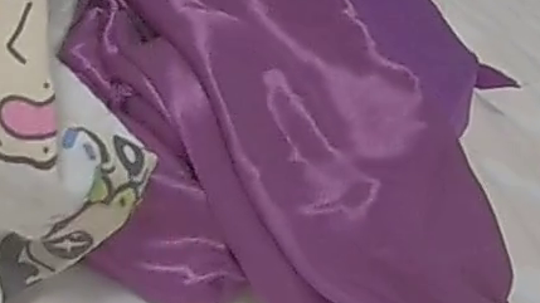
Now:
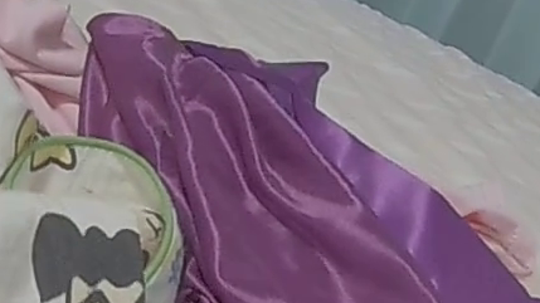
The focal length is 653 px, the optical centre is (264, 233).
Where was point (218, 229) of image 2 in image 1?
out of view
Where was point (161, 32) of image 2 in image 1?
out of view
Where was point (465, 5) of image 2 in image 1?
out of view
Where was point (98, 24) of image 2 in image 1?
out of view
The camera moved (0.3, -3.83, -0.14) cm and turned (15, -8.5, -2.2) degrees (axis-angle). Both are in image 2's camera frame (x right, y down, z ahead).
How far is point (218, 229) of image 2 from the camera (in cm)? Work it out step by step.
In image 1: out of view, so can't triangulate
Depth ≈ 19.5 cm
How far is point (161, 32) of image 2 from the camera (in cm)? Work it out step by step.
In image 1: out of view, so can't triangulate
Depth ≈ 24.9 cm
